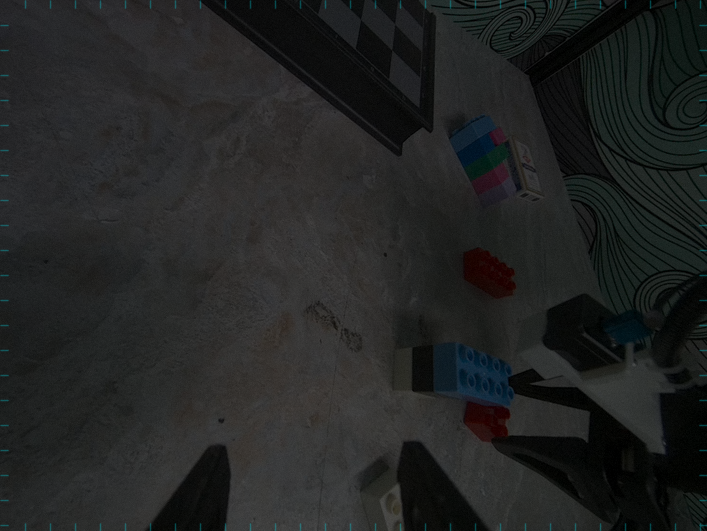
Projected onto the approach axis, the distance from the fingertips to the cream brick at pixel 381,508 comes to 5.6 cm.
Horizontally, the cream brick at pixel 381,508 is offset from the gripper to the right.
